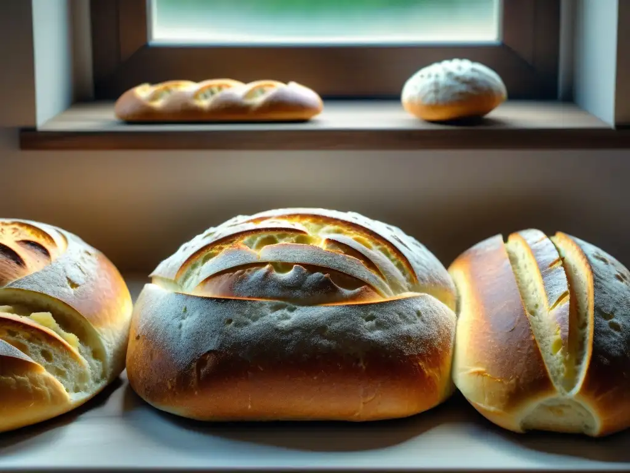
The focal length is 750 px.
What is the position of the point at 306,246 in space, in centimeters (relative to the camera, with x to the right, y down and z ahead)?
(-1, 1, 93)

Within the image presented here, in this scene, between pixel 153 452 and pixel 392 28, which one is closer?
pixel 153 452

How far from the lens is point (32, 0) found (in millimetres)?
1179

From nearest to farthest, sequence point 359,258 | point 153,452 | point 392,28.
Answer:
point 153,452, point 359,258, point 392,28

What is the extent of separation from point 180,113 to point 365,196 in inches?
13.3

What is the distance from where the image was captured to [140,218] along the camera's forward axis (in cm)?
131

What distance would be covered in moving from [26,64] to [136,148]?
9.2 inches

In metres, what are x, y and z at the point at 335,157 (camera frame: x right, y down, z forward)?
(0.03, -0.13, 1.25)

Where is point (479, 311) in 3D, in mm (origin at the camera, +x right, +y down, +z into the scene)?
(206, 93, 936)

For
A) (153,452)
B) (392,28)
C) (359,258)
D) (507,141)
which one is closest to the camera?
(153,452)

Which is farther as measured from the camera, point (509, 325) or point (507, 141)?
point (507, 141)

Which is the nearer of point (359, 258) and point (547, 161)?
point (359, 258)

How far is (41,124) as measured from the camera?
123 cm

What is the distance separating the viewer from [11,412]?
2.66ft

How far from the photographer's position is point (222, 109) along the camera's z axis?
1199 mm

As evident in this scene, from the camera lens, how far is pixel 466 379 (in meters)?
0.88

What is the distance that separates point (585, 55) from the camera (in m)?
1.35

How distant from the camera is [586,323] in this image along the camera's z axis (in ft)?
2.80

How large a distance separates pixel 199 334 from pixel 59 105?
68 centimetres

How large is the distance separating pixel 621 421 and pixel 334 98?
872 mm

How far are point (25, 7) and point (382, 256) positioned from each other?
70 centimetres

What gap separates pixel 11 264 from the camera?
3.08ft

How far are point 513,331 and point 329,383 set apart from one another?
8.7 inches
